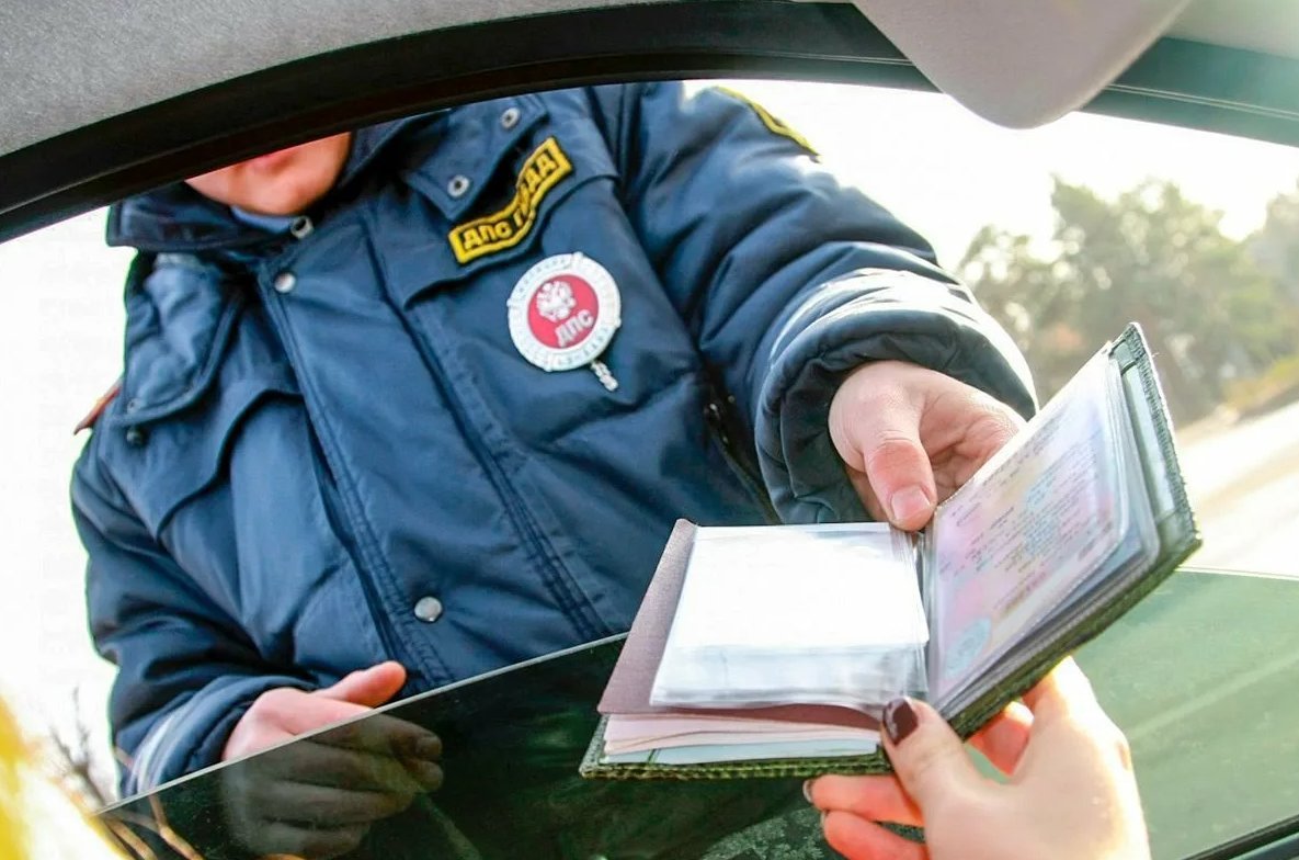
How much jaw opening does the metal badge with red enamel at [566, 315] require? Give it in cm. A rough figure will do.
Measured across, the metal badge with red enamel at [566, 315] comes to 7 centimeters.
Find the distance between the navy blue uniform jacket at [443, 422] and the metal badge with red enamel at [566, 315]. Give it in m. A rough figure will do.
Measured in 3D, the distance from the navy blue uniform jacket at [443, 422] to the metal badge with red enamel at [566, 315] is 0.10 meters.
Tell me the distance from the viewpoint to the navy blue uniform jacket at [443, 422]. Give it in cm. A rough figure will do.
The navy blue uniform jacket at [443, 422] has a depth from the camera of 110 centimeters.
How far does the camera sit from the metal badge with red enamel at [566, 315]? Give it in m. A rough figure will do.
Relative to the camera, the metal badge with red enamel at [566, 315] sits at a depth of 1.11 meters.
